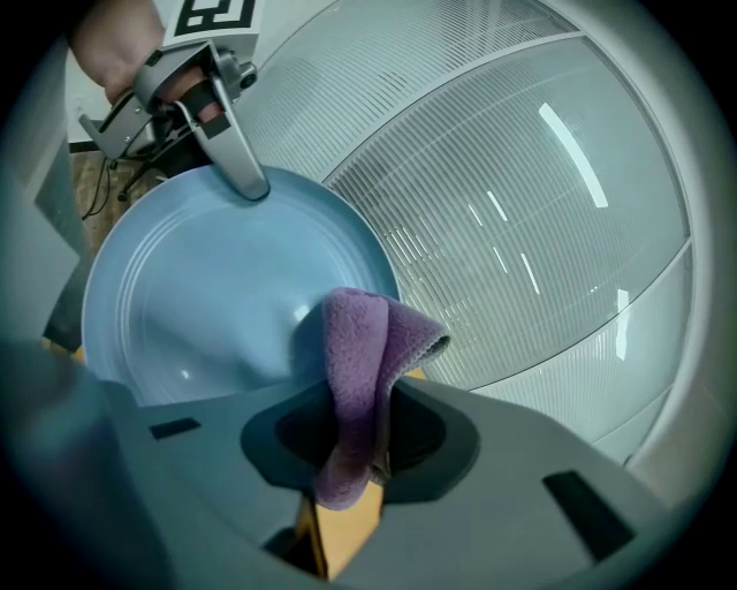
Q: how far point <275, 157> from point <404, 153>
Give it in cm.
A: approx. 65 cm
Q: At which pixel can you see a purple cloth, and how far away, in cm?
A: <363, 346>, 7 cm
